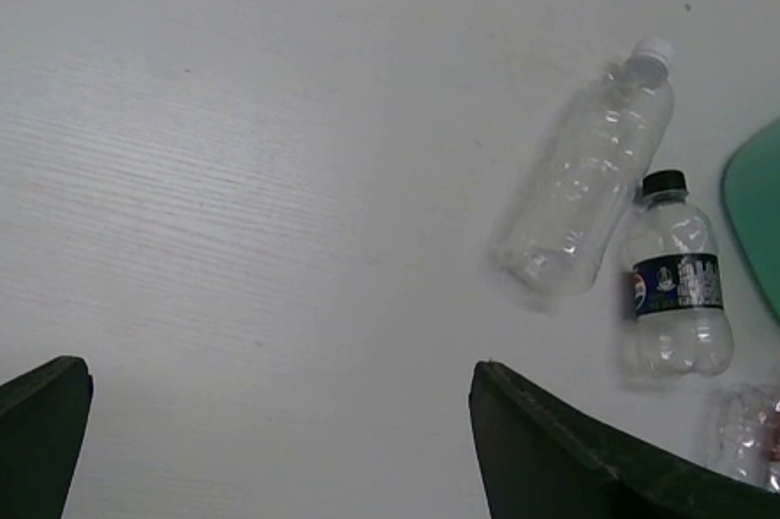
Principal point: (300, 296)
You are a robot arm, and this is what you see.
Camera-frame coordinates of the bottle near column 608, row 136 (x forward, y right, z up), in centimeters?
(48.1, 21.6, 11.3)
